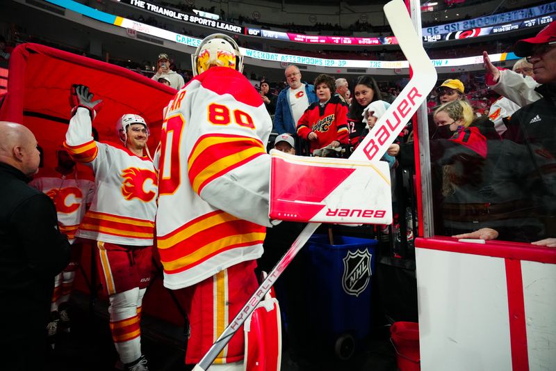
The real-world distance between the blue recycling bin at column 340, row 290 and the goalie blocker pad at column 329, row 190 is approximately 163 cm.
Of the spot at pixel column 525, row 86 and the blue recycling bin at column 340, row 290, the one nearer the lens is the spot at pixel column 525, row 86.
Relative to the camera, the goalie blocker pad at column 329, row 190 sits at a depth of 115 cm.
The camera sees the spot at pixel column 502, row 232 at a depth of 147 cm.
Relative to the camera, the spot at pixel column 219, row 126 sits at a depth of 131 cm.
